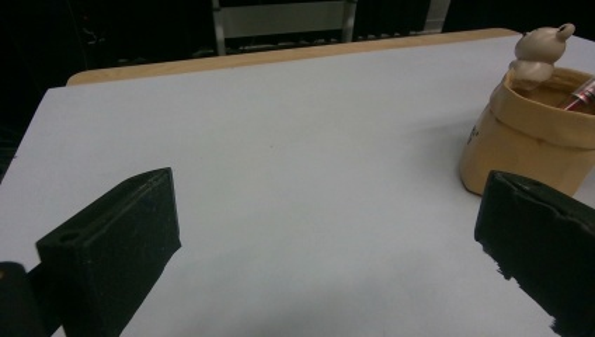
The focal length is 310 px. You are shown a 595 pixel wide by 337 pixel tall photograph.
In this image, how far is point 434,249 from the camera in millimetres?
188

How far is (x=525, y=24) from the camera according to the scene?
95.1 cm

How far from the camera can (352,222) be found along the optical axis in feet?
0.66

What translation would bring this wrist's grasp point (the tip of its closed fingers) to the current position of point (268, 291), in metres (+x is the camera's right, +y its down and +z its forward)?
(-0.025, 0.059, 0.052)

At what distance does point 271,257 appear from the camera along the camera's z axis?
0.18 m

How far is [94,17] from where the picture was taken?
5.227 ft

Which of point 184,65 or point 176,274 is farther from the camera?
point 184,65

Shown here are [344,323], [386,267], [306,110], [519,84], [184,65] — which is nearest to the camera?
[344,323]

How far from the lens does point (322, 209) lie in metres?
0.21

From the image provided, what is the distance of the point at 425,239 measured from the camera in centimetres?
19.3

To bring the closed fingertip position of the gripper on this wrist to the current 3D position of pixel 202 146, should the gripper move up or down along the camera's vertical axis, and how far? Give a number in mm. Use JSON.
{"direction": "up", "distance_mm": 26}

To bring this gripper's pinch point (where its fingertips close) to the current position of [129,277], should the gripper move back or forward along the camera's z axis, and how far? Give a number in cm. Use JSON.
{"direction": "back", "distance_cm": 5.1}

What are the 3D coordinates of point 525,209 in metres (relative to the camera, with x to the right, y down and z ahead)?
(0.054, 0.010, 0.072)

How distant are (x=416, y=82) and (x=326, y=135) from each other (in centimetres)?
16.9

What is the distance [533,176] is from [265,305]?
18.0 centimetres

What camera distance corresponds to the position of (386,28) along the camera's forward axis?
2284 millimetres

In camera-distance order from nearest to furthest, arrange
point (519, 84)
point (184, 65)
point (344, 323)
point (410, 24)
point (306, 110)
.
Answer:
point (344, 323)
point (519, 84)
point (306, 110)
point (184, 65)
point (410, 24)

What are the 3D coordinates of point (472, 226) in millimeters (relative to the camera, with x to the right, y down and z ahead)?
(116, 39, 201)

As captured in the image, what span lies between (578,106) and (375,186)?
5.59 inches

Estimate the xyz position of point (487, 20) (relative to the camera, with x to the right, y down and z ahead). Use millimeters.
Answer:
(682, -533, 1084)

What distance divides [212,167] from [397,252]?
0.15 m

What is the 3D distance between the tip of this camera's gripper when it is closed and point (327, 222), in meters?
0.09

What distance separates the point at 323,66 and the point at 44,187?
0.32 meters

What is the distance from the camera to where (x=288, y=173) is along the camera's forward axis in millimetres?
238

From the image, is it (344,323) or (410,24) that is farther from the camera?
(410,24)

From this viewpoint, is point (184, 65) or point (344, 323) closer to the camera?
point (344, 323)

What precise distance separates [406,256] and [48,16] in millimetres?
1381
